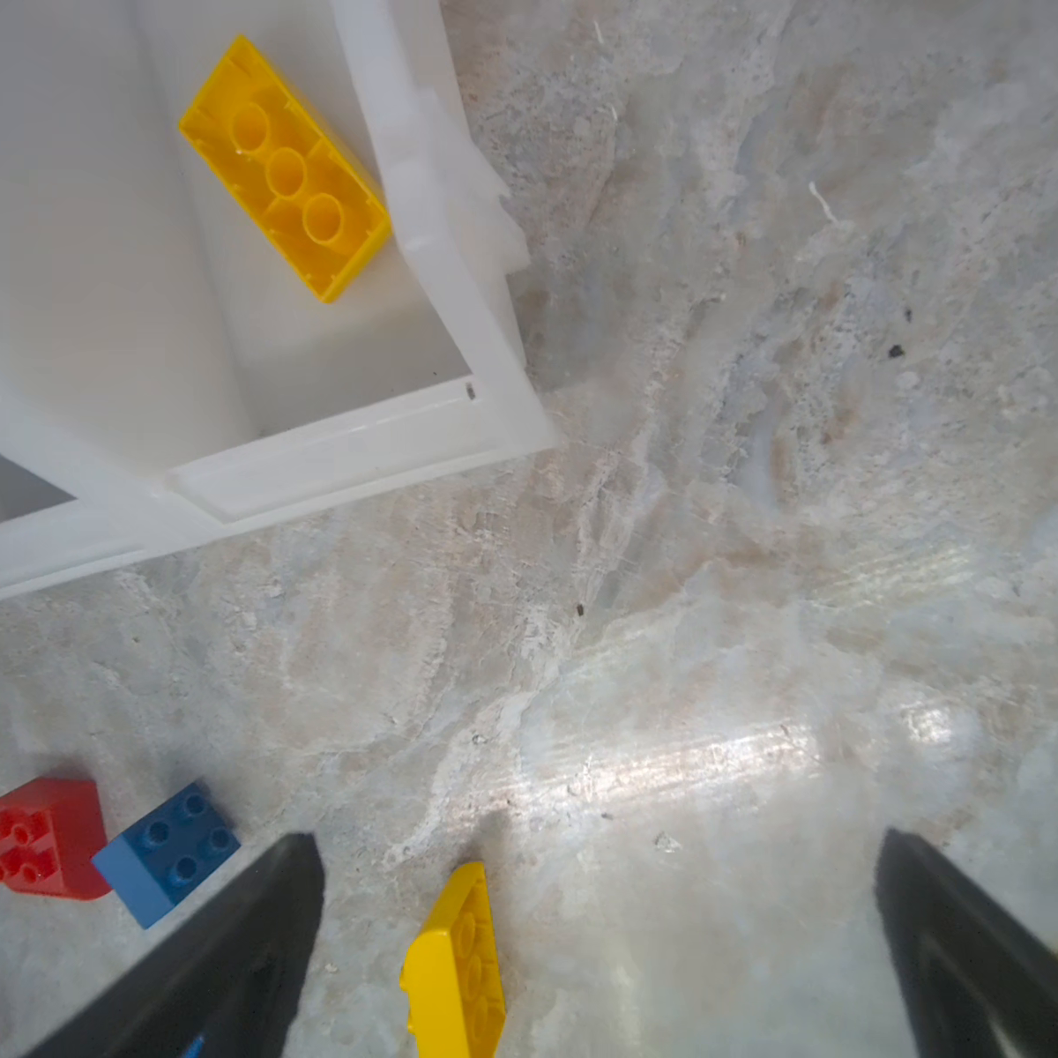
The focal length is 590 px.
Q: Tell me whether the yellow curved plastic brick near (288, 170) needs to go down or up in the image to reach the blue lego near (171, 850).
A: down
Q: Can you confirm whether the yellow curved plastic brick near (288, 170) is narrower than 0.06 metres? (Y/N)
A: Y
Q: Would moving the blue lego near (171, 850) left or right bring it to the horizontal centre of the image?
A: right
